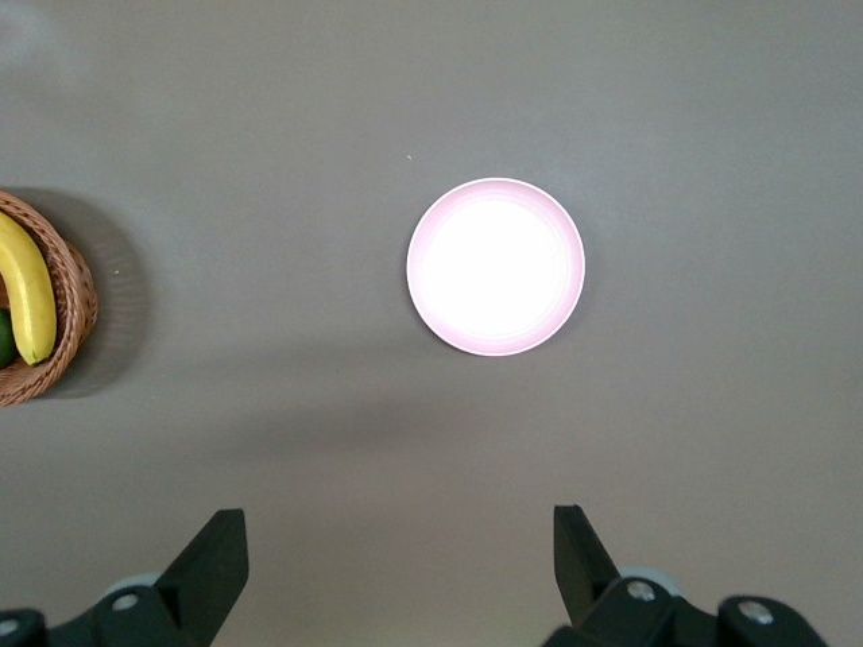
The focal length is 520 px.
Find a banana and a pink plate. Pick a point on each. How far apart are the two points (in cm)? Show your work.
Banana: at (27, 291), depth ≈ 56.6 cm
Pink plate: at (496, 266), depth ≈ 59.8 cm
Offset across the image ≈ 51.8 cm
Depth offset = 59.8 − 56.6 = 3.2 cm
Straight-line distance = √(offset across the image² + depth offset²) = √(51.8² + 3.2²) = 51.9 cm
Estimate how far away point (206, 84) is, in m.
0.590
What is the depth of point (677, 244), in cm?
59.5
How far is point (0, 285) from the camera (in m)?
0.597
